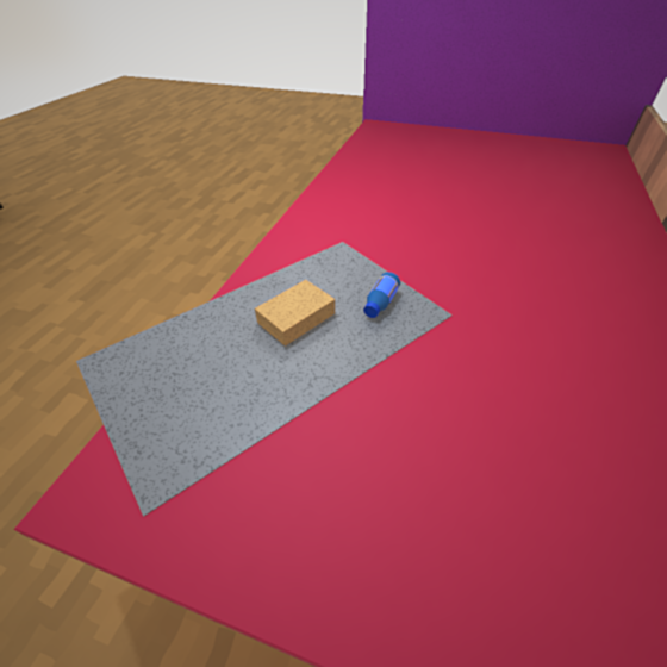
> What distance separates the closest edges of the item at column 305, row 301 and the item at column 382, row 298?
5.6 centimetres
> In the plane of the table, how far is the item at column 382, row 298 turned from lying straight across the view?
63 deg
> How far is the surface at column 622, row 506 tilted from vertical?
90 deg
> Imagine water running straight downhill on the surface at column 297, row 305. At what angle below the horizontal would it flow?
0 deg
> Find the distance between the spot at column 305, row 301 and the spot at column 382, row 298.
15.0 centimetres
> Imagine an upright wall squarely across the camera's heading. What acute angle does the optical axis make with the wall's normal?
45 deg
